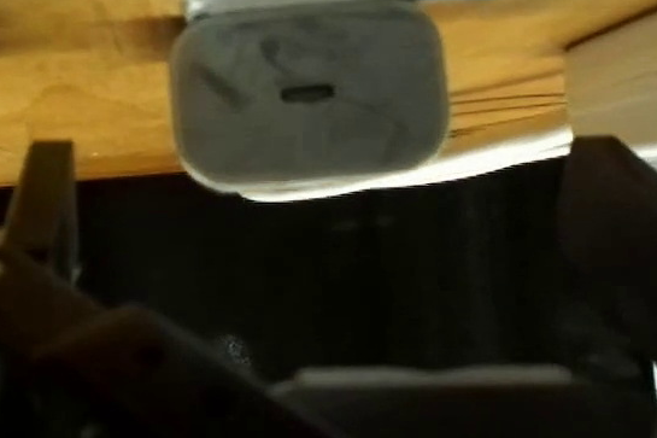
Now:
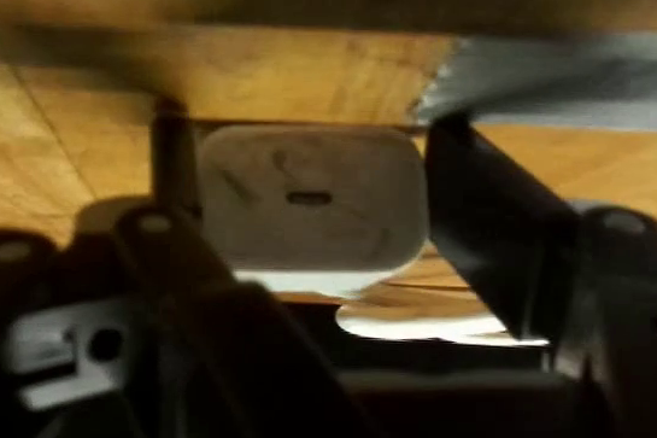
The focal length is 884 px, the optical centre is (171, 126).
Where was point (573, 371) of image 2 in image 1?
on the gripper
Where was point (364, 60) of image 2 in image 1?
out of view
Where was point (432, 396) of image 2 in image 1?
on the gripper
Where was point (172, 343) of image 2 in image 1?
on the gripper
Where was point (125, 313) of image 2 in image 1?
on the gripper
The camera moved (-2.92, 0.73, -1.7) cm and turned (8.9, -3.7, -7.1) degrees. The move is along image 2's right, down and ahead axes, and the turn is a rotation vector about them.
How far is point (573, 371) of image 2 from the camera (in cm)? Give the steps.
In image 1: it moves with the camera, so can't triangulate
Estimated depth ≈ 9.0 cm
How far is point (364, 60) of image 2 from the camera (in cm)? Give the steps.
In image 1: out of view, so can't triangulate
Estimated depth ≈ 13.0 cm
